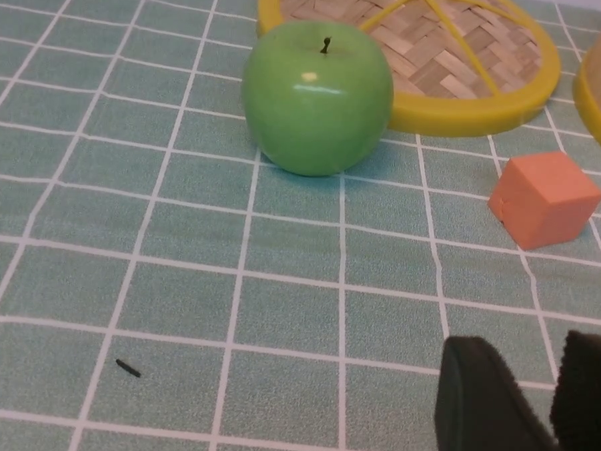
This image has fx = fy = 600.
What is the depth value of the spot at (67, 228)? ~277 millimeters
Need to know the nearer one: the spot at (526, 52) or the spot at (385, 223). the spot at (385, 223)
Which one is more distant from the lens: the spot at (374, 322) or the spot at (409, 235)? the spot at (409, 235)
